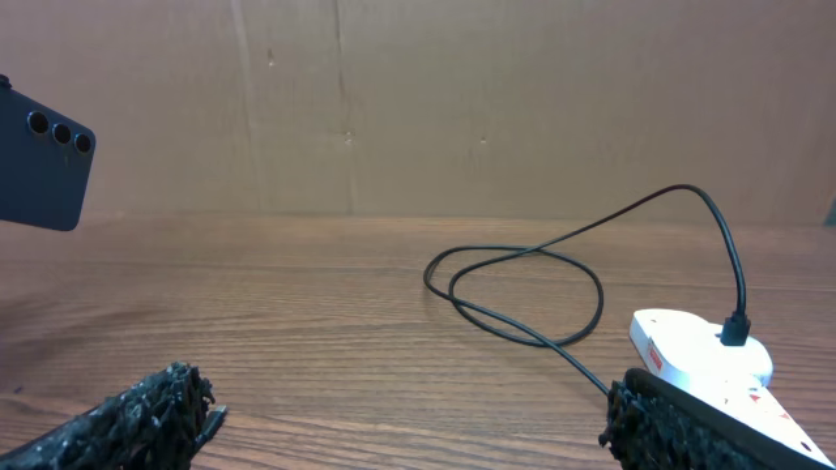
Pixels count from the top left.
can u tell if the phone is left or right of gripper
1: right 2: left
2

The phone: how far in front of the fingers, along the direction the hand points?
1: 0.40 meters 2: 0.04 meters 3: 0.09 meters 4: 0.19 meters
4

